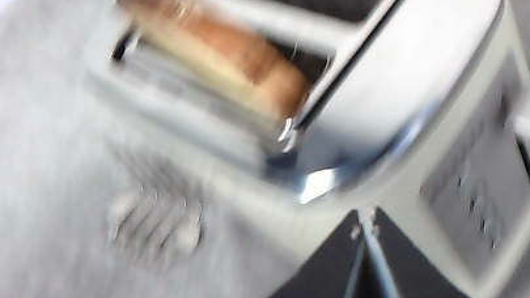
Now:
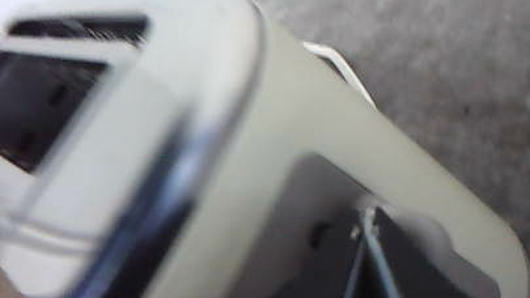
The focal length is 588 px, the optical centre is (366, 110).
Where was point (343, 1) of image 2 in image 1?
out of view
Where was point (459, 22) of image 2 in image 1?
hidden
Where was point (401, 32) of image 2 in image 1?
out of view
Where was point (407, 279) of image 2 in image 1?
on the gripper
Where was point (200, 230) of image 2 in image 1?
[475, 79]
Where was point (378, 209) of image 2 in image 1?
on the gripper
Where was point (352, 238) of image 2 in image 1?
on the gripper
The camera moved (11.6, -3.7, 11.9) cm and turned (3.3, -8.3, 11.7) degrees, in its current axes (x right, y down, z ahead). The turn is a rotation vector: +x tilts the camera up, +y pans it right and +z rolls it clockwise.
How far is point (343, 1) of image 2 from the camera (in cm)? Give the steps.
Match in image 1: out of view, so can't triangulate
Depth by eye ≈ 46.4 cm
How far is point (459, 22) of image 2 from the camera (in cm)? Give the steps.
Match in image 1: hidden, so can't triangulate
Depth by eye ≈ 36.8 cm
